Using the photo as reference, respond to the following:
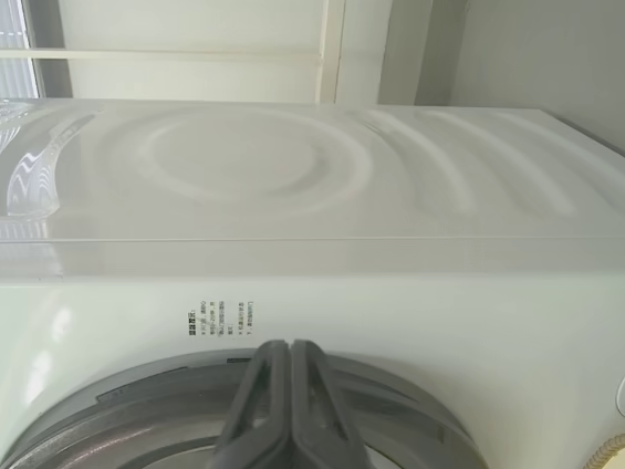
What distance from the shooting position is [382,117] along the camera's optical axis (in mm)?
809

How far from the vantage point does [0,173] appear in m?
0.51

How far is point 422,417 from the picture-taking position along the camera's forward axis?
413 millimetres

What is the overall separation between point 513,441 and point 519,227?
0.655 feet

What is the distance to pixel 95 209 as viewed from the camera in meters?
0.46

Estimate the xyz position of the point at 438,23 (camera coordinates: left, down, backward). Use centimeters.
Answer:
(-24.1, -40.9, -114.4)

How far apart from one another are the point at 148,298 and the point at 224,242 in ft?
0.24

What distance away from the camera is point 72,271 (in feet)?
1.21

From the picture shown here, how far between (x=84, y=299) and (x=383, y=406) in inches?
9.16

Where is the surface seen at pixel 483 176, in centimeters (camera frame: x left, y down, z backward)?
(-17.8, -6.0, -60.2)

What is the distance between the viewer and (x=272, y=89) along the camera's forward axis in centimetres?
135.4

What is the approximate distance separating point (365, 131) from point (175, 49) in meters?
0.74

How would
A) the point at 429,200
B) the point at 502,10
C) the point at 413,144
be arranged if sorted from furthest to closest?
the point at 502,10, the point at 413,144, the point at 429,200

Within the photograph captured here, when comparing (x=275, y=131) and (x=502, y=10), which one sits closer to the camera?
(x=275, y=131)

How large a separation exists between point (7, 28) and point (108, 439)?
115.0cm

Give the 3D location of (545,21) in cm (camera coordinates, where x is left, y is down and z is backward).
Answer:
(-34.5, -31.6, -88.2)

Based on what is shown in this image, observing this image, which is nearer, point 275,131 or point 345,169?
point 345,169

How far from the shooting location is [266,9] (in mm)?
1286

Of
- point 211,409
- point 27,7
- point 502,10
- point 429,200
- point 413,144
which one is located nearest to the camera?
point 211,409

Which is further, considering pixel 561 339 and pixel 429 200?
pixel 429 200

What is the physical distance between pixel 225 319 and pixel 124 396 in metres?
0.10

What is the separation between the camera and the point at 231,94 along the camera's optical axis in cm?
135.2

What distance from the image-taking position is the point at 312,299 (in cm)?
39.5
